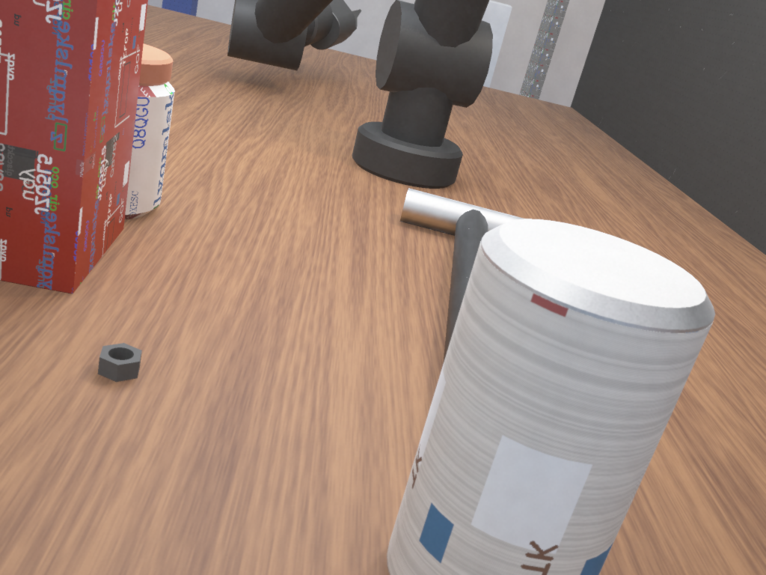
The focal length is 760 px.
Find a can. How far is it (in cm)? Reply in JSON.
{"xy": [547, 403], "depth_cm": 19.5}
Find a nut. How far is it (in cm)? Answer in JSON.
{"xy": [120, 361], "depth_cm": 31.6}
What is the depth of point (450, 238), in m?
0.595
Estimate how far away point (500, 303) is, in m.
0.198
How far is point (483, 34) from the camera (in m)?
0.683
